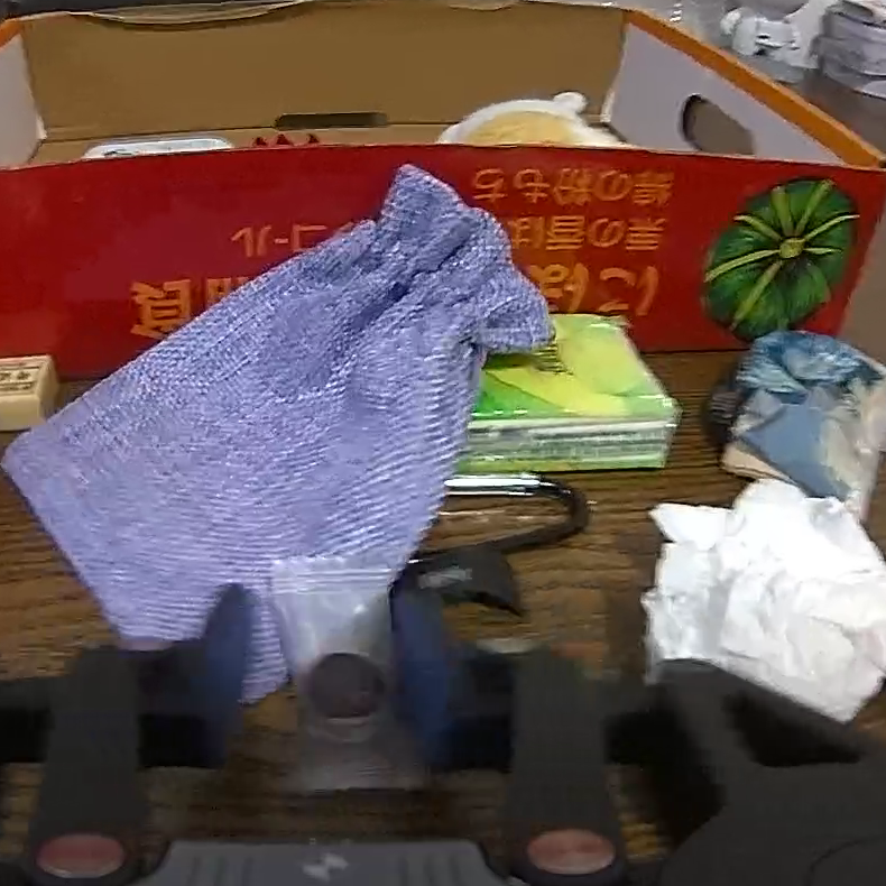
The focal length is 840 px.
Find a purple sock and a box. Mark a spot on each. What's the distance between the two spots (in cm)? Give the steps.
Purple sock: pixel (289, 417), depth ≈ 20.5 cm
Box: pixel (53, 280), depth ≈ 22.1 cm
Difference in the image plane ≈ 7.6 cm
Depth difference = 22.1 - 20.5 = 1.6 cm
Straight-line distance = sqrt(difference in the image plane^2 + depth difference^2) = sqrt(7.6^2 + 1.6^2) = 7.8 cm
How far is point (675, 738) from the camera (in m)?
0.080
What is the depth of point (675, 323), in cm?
25.1
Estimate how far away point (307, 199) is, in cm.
21.3
